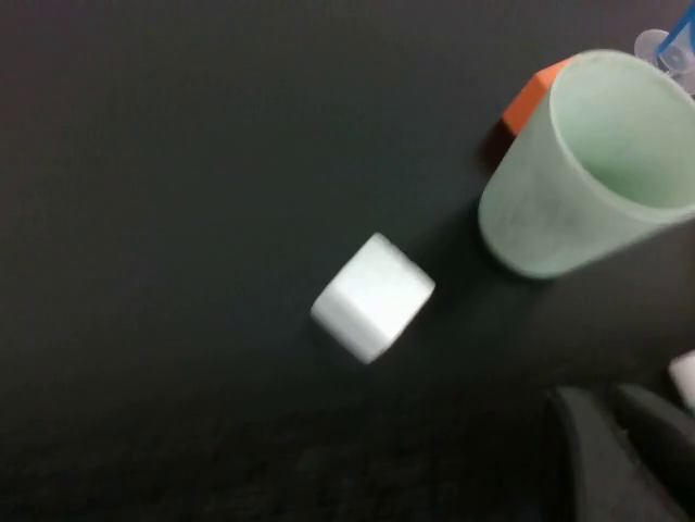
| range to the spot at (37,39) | 33.2 centimetres. |
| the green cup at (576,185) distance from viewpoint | 26.1 centimetres. |
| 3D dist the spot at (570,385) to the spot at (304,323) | 13.1 centimetres. |
